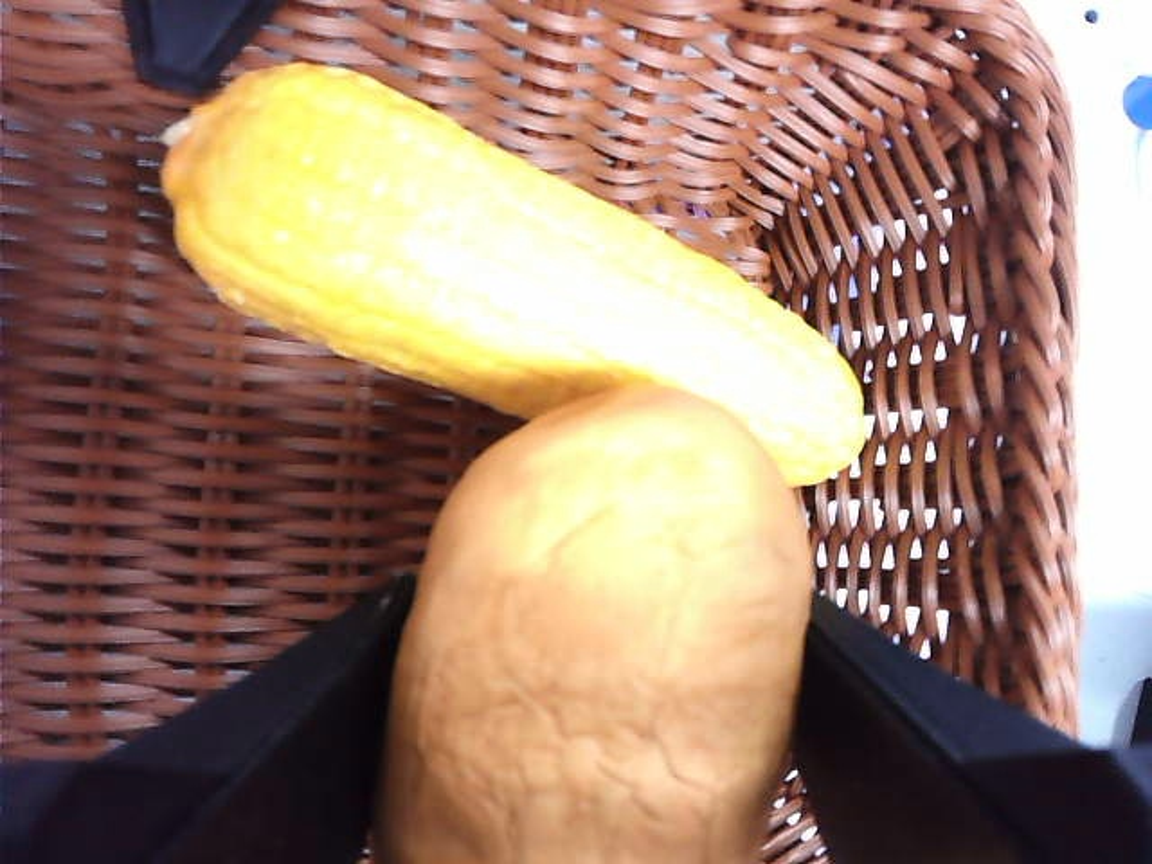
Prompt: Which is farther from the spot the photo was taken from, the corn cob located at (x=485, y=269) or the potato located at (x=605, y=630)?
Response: The corn cob.

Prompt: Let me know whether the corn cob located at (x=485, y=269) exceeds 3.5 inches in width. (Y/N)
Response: N.

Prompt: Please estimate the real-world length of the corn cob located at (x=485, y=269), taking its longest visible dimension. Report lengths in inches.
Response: Around 5 inches.

